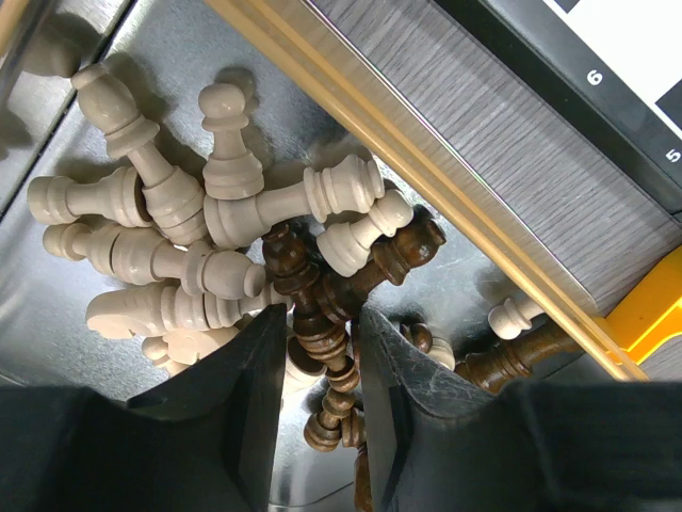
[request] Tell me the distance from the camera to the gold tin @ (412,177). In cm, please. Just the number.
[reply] 7.6
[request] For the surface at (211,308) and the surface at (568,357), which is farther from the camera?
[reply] surface at (568,357)
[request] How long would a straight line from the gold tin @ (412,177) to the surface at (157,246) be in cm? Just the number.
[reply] 8.1
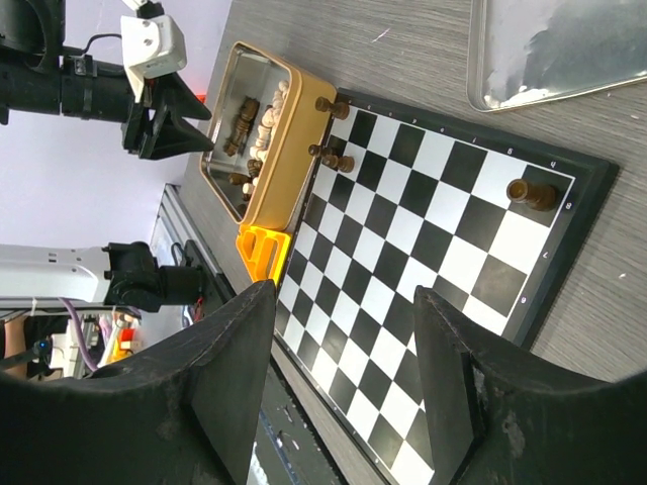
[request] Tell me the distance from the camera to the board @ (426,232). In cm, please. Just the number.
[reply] 33.5
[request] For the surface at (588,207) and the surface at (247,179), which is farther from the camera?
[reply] surface at (247,179)
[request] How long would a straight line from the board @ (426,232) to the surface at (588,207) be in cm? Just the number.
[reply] 11.9
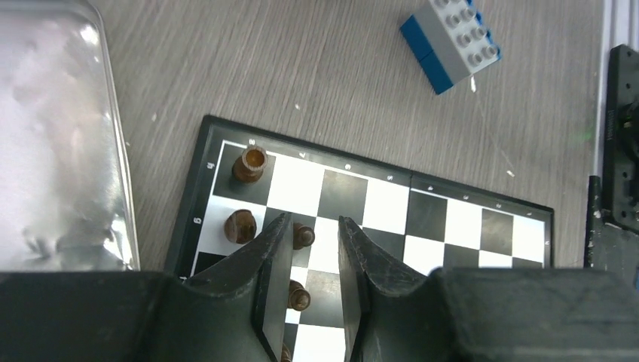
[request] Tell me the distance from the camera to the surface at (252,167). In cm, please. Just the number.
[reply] 16.6
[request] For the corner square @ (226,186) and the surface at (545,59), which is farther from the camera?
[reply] surface at (545,59)
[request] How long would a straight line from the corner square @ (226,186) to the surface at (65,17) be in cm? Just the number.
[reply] 13.5
